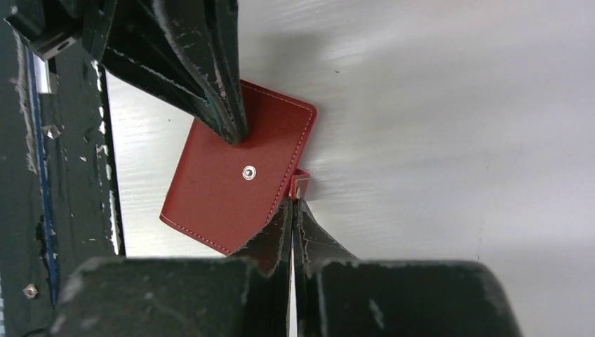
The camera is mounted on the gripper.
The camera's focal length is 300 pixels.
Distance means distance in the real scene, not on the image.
The distance from pixel (438,206) to pixel (478,240) is 1 in.
The distance from pixel (329,193) to pixel (199,116) is 4 in.
The distance from pixel (22,171) to pixel (260,224) is 8 in.
Pixel (438,206) has a depth from the camera of 7 in.
Between pixel (329,193) and pixel (316,250), the one lying at greater depth is pixel (329,193).
